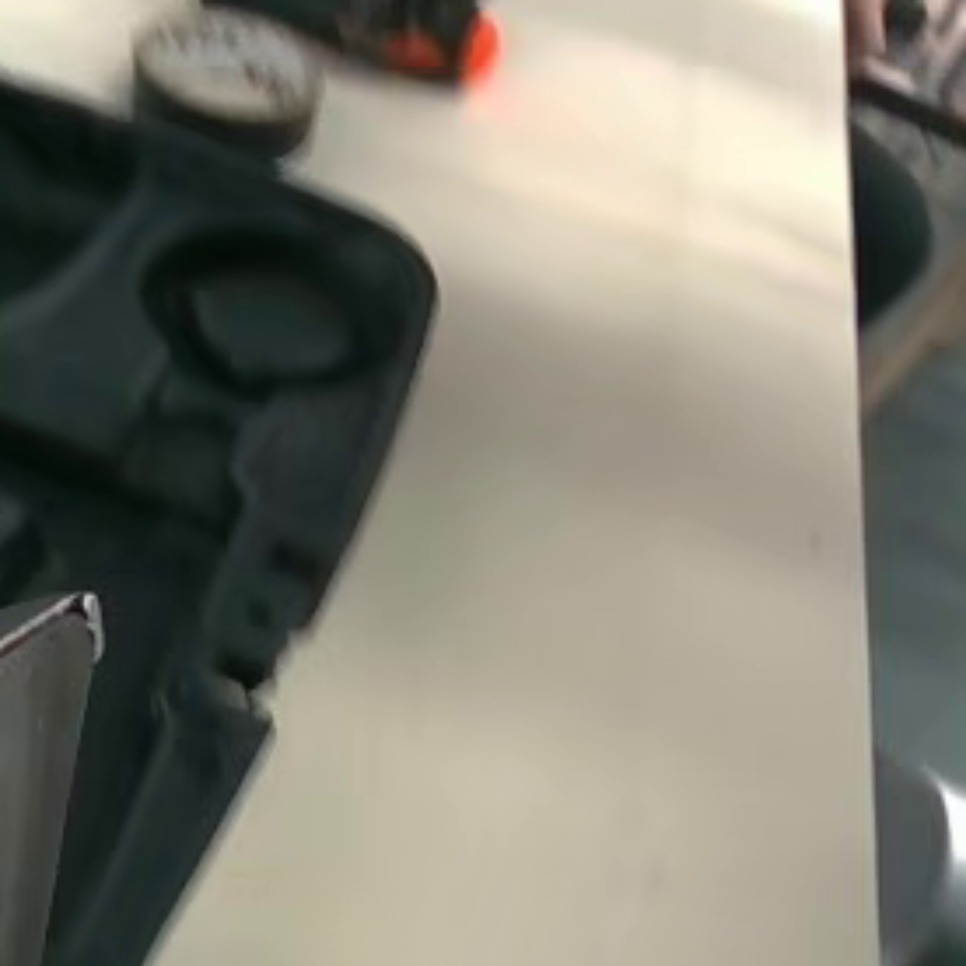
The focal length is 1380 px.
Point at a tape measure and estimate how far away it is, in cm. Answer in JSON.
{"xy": [229, 78], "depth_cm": 33.4}
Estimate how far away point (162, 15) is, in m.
0.361
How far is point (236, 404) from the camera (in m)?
0.261
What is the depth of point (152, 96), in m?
0.324
